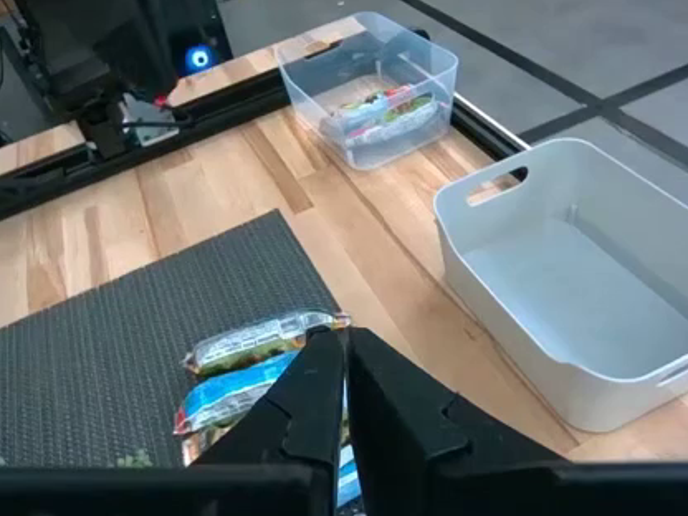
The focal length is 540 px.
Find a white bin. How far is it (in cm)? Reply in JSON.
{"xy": [614, 290], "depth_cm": 41.4}
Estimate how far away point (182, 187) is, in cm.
62.7
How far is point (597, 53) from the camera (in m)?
2.168
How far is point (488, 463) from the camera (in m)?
0.058
